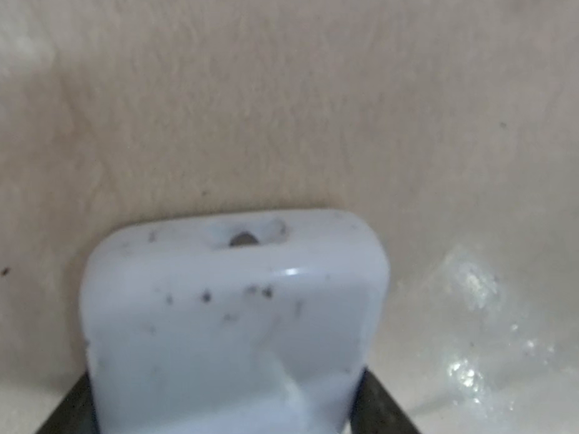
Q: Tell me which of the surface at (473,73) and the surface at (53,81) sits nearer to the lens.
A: surface at (53,81)
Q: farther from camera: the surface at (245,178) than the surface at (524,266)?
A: no
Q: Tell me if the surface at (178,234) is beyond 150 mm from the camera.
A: no
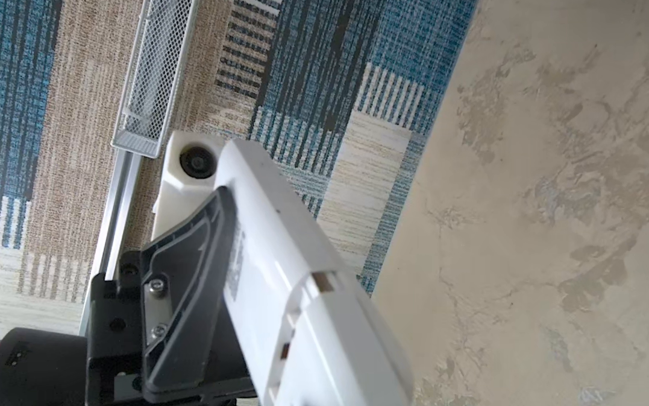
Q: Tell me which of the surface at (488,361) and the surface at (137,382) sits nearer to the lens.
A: surface at (137,382)
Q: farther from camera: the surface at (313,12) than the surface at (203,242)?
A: yes
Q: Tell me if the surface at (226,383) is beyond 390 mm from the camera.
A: no
